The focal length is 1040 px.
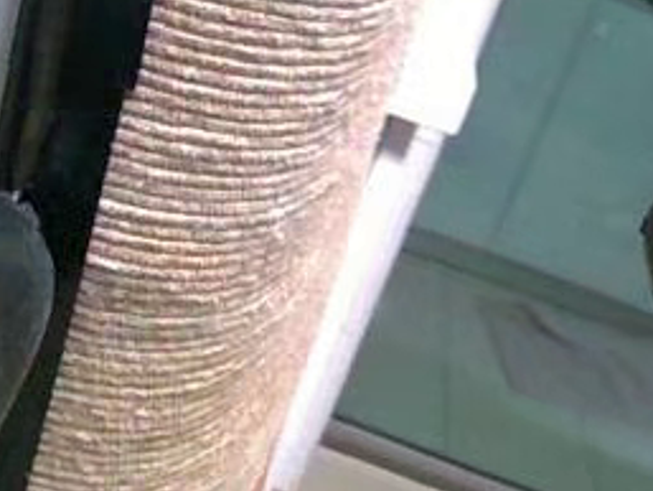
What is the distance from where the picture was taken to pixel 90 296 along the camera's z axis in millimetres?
121

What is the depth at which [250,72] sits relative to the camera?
0.372 feet

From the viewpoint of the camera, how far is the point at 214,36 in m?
0.111

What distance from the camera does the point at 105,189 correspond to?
0.116m

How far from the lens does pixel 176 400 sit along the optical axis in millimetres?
134

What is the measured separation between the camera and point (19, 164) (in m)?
0.110

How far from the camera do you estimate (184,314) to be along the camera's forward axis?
0.126 meters
